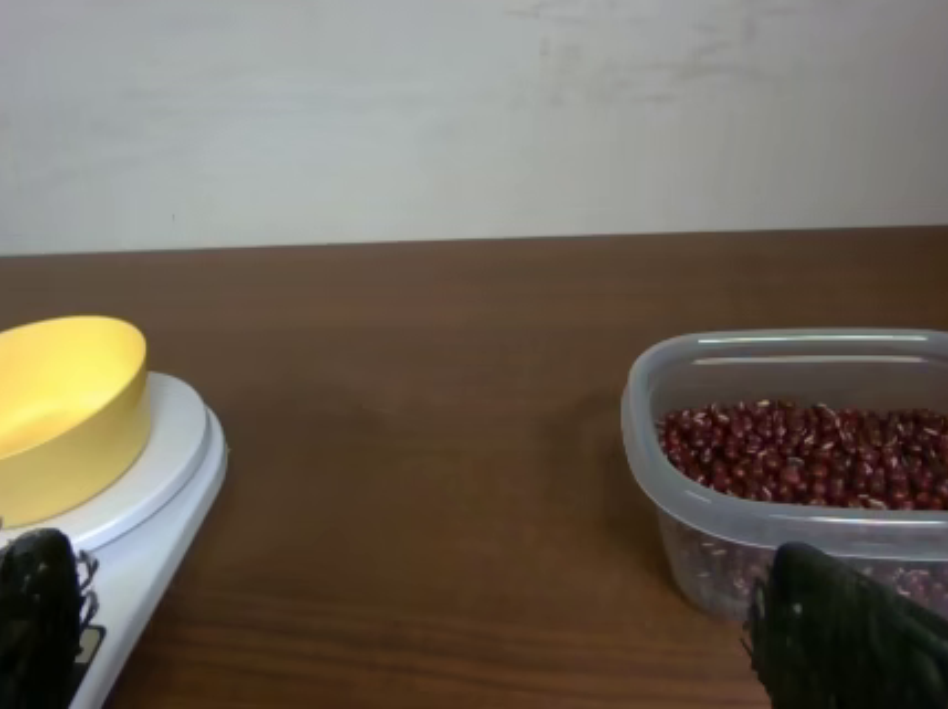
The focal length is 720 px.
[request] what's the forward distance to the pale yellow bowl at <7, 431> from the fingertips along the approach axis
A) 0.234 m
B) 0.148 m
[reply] A) 0.234 m
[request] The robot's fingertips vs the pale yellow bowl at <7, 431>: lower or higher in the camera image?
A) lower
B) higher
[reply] A) lower
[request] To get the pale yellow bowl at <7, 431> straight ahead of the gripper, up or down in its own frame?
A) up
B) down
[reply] B) down
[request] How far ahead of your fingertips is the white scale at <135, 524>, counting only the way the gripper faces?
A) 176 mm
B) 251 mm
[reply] A) 176 mm
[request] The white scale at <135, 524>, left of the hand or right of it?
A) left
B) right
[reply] A) left
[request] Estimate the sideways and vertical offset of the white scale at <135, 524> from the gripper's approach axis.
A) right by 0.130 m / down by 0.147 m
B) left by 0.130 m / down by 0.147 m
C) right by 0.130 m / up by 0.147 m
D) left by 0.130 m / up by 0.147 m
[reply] B) left by 0.130 m / down by 0.147 m
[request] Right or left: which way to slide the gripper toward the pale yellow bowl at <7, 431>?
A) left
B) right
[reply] A) left
